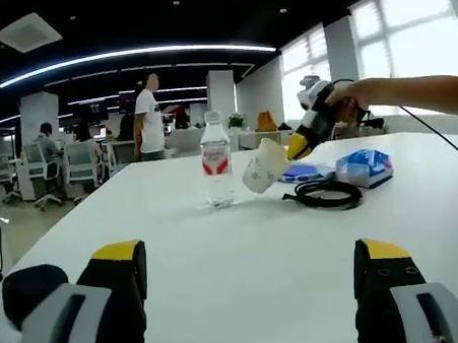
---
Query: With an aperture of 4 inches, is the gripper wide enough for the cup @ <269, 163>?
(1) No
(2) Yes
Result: (2)
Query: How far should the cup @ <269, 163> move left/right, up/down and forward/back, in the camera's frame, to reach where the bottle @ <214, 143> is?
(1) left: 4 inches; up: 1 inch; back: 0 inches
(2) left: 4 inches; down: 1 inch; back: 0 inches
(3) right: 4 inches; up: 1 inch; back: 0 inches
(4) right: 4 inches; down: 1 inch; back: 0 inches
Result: (1)
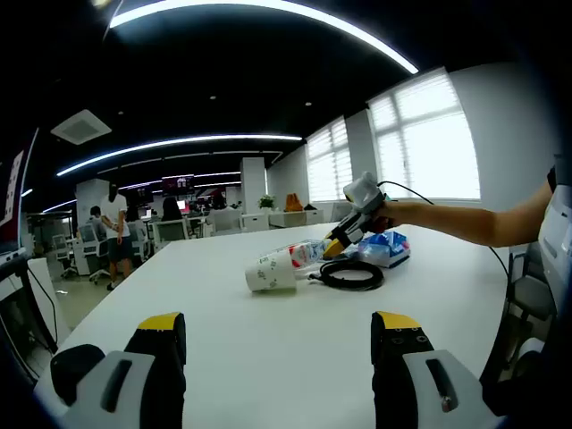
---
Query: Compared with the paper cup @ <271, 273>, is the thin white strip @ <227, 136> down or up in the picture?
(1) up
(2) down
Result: (1)
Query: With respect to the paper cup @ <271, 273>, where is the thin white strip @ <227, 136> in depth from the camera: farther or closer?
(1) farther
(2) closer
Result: (1)
